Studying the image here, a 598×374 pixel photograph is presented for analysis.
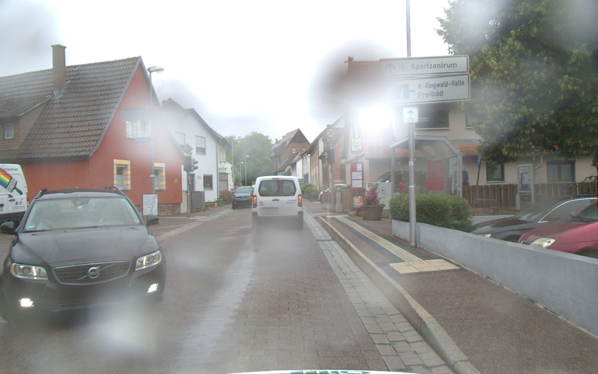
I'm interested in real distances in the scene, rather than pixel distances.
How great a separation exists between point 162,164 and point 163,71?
747 cm

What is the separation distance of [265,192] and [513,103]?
791 centimetres

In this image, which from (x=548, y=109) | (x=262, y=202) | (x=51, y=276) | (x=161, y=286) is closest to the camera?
(x=51, y=276)

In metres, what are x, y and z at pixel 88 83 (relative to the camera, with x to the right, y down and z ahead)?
(-11.28, -5.02, 26.37)

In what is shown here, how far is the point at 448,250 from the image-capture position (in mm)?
8486

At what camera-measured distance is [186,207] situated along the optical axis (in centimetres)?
3038

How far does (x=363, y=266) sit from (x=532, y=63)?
7864 mm

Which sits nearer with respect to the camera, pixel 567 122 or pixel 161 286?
pixel 161 286

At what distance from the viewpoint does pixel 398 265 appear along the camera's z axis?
8.07 m

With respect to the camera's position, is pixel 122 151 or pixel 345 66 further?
pixel 122 151

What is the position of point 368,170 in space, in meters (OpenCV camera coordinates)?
(3.34, -0.66, 25.84)

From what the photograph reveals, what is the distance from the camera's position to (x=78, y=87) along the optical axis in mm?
26365

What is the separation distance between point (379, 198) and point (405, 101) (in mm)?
11023

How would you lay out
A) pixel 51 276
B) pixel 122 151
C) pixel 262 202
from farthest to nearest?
pixel 122 151
pixel 262 202
pixel 51 276

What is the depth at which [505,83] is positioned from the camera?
13.4 meters

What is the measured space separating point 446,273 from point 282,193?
988cm

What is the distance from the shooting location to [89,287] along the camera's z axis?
219 inches

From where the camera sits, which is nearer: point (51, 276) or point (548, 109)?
point (51, 276)

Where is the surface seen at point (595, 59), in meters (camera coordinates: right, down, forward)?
(7.88, -3.21, 13.59)

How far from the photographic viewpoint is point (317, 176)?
67.6 metres

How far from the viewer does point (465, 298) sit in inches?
223

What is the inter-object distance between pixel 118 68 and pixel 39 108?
4.40 m

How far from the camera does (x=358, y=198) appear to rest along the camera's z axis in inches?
816
